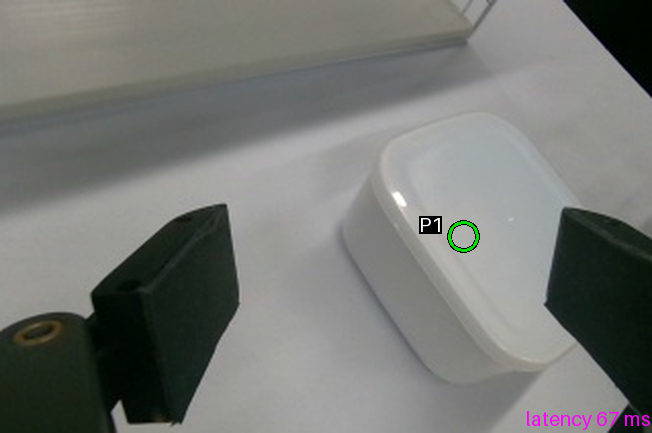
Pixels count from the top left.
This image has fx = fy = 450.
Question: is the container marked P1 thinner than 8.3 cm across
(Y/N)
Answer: N.

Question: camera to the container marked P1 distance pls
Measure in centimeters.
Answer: 19.8

